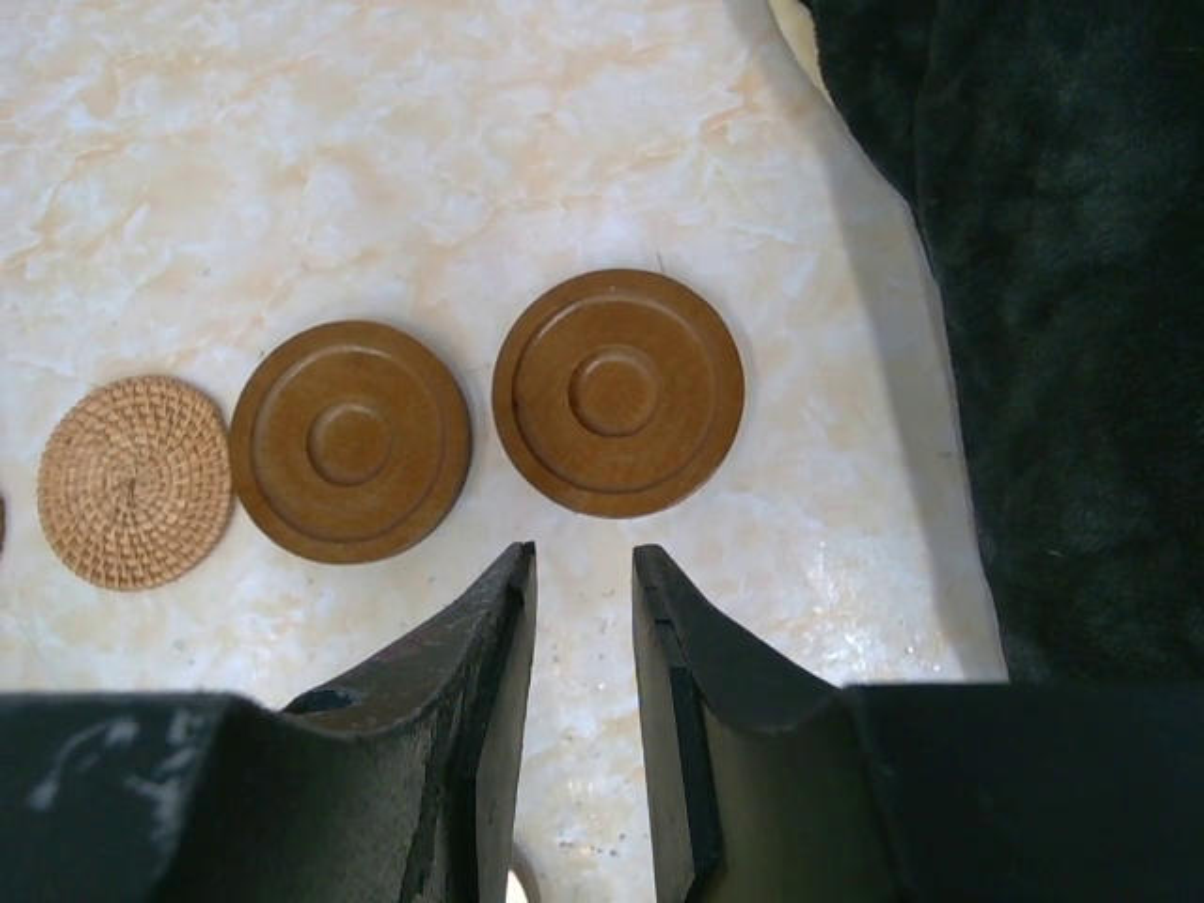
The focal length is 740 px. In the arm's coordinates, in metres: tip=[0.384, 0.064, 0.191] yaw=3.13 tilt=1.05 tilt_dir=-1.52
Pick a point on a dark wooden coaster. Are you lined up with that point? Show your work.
Dark wooden coaster: at (621, 375)
Where the gripper would land, going straight down: (632, 575)
Error right in the image ~ -0.004 m
Error up in the image ~ 0.086 m
Image right, in the arm's axes = (cos(yaw), sin(yaw)) = (cos(3.13), sin(3.13)) = (-1.000, 0.012)
Image up, in the arm's axes = (-sin(yaw), cos(yaw)) = (-0.012, -1.000)
Move = error right * image right + error up * image up = -0.004 * (-1.000, 0.012) + 0.086 * (-0.012, -1.000) = (0.003, -0.086) m
Goal = tip + move = (0.384, 0.064) + (0.003, -0.086) = (0.387, -0.022) m
Distance to move = sqrt(0.003**2 + (-0.086)**2) = 0.086 m
Lined up (within 0.02 m)? 0.086 >= 0.02, so no
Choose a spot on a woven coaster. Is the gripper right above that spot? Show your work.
Woven coaster: at (136, 499)
Where the gripper would land, going straight down: (632, 575)
Error right in the image ~ -0.228 m
Error up in the image ~ 0.032 m
Image right, in the arm's axes = (cos(yaw), sin(yaw)) = (cos(3.13), sin(3.13)) = (-1.000, 0.012)
Image up, in the arm's axes = (-sin(yaw), cos(yaw)) = (-0.012, -1.000)
Move = error right * image right + error up * image up = -0.228 * (-1.000, 0.012) + 0.032 * (-0.012, -1.000) = (0.228, -0.035) m
Goal = tip + move = (0.384, 0.064) + (0.228, -0.035) = (0.612, 0.029) m
Distance to move = sqrt(0.228**2 + (-0.035)**2) = 0.231 m
Lined up (within 0.02 m)? 0.231 >= 0.02, so no
